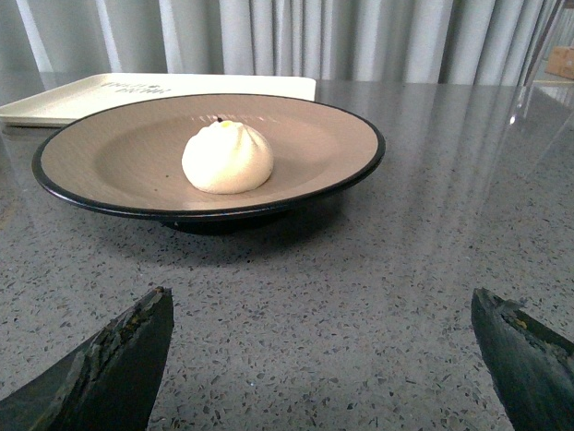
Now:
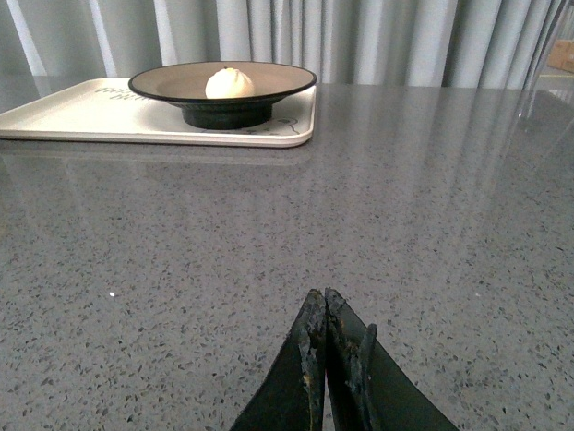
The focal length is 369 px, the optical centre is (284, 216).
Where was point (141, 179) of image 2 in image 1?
hidden
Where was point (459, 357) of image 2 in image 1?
[448, 307]
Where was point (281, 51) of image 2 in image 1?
[282, 47]
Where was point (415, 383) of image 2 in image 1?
[407, 327]
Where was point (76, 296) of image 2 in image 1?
[89, 257]
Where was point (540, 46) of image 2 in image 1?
[533, 44]
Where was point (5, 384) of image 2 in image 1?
[27, 326]
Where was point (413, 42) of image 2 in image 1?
[411, 40]
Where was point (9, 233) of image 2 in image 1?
[24, 205]
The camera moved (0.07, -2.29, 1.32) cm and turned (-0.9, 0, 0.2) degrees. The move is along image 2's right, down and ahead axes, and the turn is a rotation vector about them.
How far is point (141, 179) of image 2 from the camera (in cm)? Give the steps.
Match in image 1: hidden, so can't triangulate
Depth ~ 32.9 cm
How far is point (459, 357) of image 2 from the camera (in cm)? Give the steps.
Match in image 1: (448, 307)
Lens distortion: small
Corrected for the turn = (448, 307) rotated by (0.9, 0, -0.2) degrees = (448, 300)
Shift in y = 300 - 357 = -57 px
Pixels from centre = 300 - 216 = 84 px
Depth = (focal length * move down - pixels from centre * move ahead) / shift = (369 * (-2.29) - 84 * 1.32) / (-57) = (-845.01 - 110.88) / (-57) = -955.89 / (-57) = 16.8 cm
